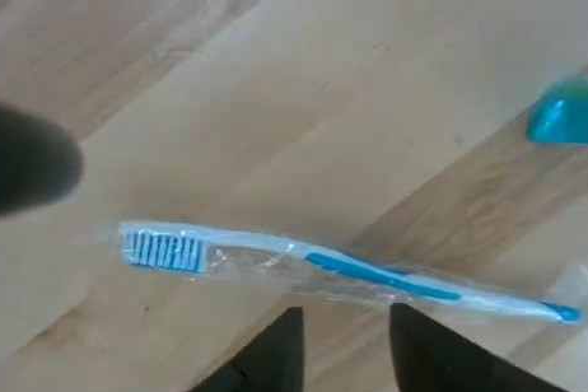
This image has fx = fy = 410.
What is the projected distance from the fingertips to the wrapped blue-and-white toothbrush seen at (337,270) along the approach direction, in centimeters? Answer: 4.7 cm.
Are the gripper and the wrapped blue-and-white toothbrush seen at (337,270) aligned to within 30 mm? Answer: Yep.
